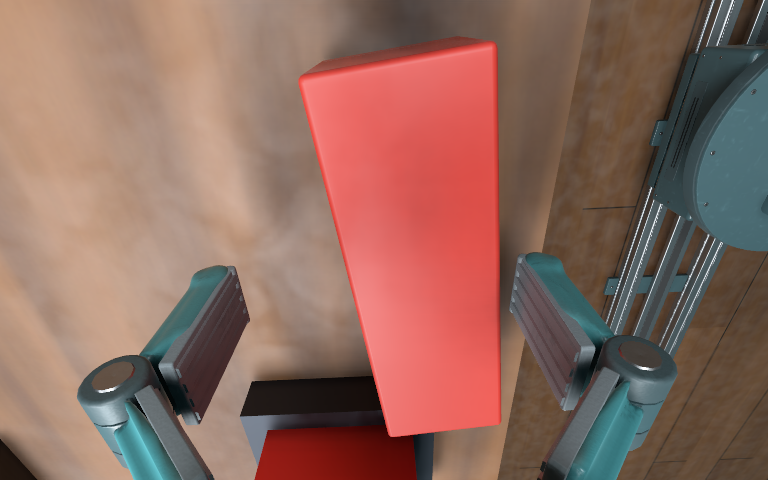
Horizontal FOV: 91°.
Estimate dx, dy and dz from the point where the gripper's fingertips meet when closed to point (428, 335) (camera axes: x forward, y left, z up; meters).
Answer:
(0.000, -0.018, -0.018)

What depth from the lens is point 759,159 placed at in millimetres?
676

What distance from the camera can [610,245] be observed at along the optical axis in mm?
1043

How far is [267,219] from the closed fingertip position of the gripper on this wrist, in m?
0.060

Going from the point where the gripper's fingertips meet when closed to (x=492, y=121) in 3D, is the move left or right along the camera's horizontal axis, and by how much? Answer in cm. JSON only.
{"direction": "right", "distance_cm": 3.1}

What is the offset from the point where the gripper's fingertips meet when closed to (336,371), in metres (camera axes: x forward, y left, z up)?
(0.073, 0.024, -0.056)

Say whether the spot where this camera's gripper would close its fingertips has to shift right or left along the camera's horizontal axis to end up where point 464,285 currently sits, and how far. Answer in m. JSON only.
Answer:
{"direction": "right", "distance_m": 0.029}

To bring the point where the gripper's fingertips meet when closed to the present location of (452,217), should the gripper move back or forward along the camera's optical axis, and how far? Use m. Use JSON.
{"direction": "back", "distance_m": 0.023}

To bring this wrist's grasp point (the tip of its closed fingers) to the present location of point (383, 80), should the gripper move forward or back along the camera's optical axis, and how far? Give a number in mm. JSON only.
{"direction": "back", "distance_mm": 42}

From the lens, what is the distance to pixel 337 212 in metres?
0.111

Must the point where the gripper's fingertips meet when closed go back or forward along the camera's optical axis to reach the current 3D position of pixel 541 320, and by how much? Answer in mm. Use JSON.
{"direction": "back", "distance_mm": 24}

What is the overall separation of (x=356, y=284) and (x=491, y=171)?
5.5 cm

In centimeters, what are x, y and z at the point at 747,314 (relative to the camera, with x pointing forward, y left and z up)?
(117.9, -114.1, -23.4)

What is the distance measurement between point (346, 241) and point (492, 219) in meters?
0.045

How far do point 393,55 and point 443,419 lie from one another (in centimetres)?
14.1

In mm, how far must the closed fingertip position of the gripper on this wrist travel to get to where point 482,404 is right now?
70

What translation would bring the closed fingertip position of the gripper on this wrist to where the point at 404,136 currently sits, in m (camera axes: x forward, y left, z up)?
(-0.035, -0.008, 0.044)

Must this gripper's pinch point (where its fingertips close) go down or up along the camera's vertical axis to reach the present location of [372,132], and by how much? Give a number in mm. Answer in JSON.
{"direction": "up", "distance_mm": 45}

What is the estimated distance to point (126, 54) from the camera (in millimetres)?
129

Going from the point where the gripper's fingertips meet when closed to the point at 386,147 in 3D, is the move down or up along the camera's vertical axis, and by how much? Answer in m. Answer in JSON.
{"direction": "up", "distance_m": 0.042}
